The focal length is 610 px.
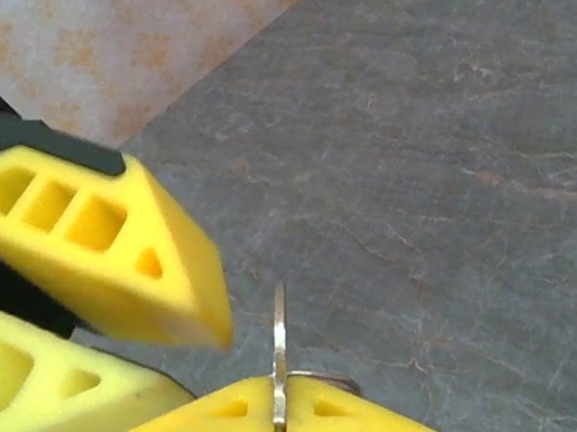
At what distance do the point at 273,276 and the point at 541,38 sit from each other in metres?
0.328

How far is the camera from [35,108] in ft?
2.313

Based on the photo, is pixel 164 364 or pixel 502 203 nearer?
pixel 502 203

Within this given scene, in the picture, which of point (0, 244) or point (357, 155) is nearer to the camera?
point (0, 244)

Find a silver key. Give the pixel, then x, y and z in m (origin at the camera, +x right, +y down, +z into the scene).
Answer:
[278,342], at (-0.001, 0.018, 0.089)

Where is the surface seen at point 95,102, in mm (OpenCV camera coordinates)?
(-237, -141, 742)

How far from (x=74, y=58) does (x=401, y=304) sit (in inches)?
19.17

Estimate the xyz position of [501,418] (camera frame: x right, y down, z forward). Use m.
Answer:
(0.129, 0.122, 0.375)

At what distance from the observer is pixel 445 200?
48.7 cm

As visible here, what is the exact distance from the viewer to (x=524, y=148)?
19.14 inches

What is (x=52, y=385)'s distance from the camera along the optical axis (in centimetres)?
9.9

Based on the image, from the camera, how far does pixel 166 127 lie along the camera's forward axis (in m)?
0.696

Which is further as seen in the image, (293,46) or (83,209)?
(293,46)

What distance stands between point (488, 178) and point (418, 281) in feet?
0.344

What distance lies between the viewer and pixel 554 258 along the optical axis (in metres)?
0.422

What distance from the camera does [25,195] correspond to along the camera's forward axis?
121mm

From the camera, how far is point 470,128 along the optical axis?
52.0 centimetres

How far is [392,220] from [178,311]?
40.1cm
